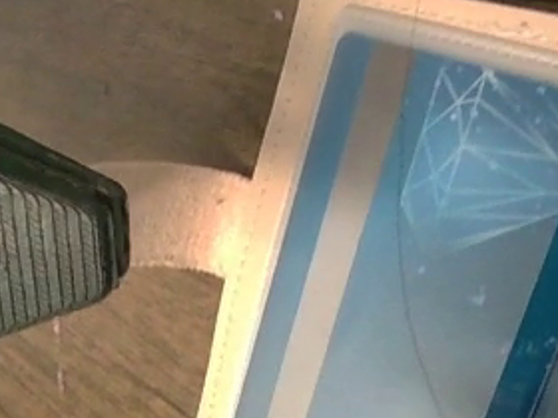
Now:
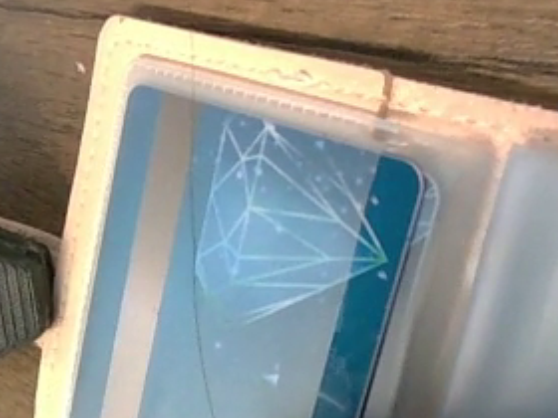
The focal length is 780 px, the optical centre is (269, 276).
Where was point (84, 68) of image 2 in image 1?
[282, 16]
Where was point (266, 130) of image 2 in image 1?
[484, 76]
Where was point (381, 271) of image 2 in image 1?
out of view
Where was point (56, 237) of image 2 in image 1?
[240, 174]
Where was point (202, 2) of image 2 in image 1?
out of view
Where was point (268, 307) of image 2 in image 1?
[480, 237]
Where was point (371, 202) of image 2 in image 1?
out of view
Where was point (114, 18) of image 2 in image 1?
out of view
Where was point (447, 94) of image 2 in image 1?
out of view
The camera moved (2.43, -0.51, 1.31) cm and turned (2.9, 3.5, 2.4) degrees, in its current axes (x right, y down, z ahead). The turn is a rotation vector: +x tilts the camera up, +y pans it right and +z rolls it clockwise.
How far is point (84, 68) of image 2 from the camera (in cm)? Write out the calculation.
Same point in image 1: (282, 16)
Lens distortion: small
With the camera's turn undone = (282, 16) rotated by (-2.9, -3.5, -2.4) degrees = (225, 60)
Parallax in x = 225 − 84 = 141 px
Pixels from centre = 225 − 269 = -44 px
Depth = (focal length × move right − pixels from centre × move ahead) / parallax = (780 × 2.43 − (-44) × 1.31) / 141 = (1895.4 − (-57.64)) / 141 = 1953.04 / 141 = 13.9 cm
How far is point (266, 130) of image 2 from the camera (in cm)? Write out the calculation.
Same point in image 1: (484, 76)
Lens distortion: small
With the camera's turn undone = (484, 76) rotated by (-2.9, -3.5, -2.4) degrees = (424, 113)
Parallax in x = 424 − 266 = 158 px
Pixels from centre = 424 − 269 = 155 px
Depth = (focal length × move right − pixels from centre × move ahead) / parallax = (780 × 2.43 − 155 × 1.31) / 158 = (1895.4 − 203.05) / 158 = 1692.35 / 158 = 10.7 cm
